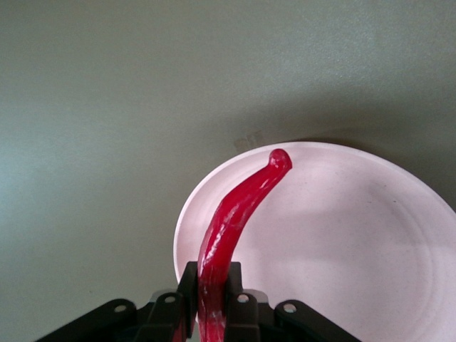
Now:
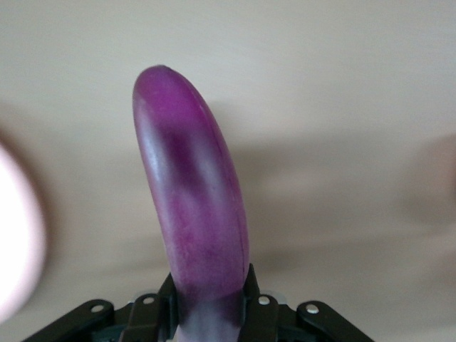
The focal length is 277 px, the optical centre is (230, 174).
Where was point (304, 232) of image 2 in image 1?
out of view
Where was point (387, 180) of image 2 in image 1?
out of view
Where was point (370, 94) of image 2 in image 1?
out of view
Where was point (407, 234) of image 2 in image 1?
out of view
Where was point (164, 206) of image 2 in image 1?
moved
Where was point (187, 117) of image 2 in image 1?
moved
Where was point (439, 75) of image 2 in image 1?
out of view
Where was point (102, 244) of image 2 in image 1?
out of view
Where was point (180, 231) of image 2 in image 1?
moved
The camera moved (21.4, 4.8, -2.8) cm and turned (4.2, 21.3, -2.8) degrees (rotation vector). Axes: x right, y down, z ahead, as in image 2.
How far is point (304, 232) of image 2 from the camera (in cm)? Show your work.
Match in image 1: out of view, so can't triangulate
Depth by eye: about 23.9 cm
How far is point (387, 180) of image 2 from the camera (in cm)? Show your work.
Match in image 1: out of view, so can't triangulate
Depth by eye: about 23.1 cm
